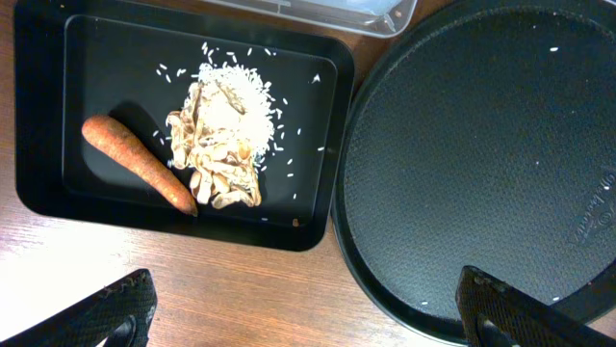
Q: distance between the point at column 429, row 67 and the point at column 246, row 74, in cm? about 17.1 cm
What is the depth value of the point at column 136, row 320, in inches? about 3.3 in
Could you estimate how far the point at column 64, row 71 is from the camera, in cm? about 28.3 cm
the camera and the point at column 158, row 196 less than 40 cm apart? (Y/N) Y
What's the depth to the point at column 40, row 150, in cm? about 27.6 cm
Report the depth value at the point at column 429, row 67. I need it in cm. about 29.1 cm
